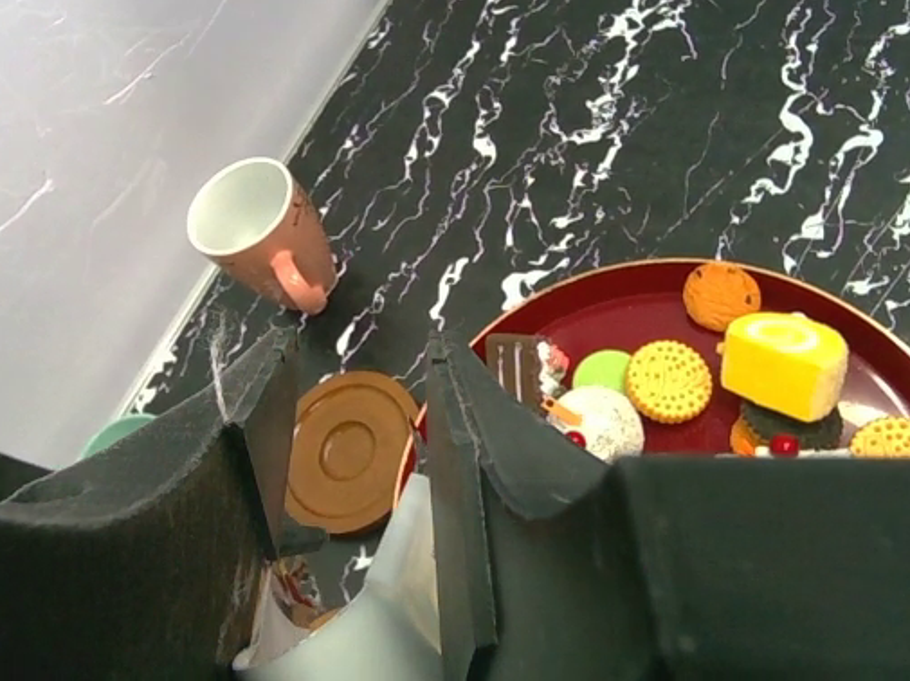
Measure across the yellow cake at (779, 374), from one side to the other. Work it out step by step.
Physical size: about 5.2 cm
Opposite edges: (771, 409), (795, 315)
Size in pixels = sqrt((795 - 771)^2 + (409 - 315)^2) = 97 px
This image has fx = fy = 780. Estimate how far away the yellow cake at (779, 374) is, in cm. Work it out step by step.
Depth = focal length * physical size / size in pixels = 780 * 5.2 / 97 = 41.8 cm
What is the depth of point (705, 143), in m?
0.545
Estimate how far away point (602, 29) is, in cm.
64.3
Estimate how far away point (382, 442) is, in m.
0.502
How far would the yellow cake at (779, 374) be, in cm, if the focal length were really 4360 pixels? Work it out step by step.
Depth = focal length * physical size / size in pixels = 4360 * 5.2 / 97 = 233.7 cm
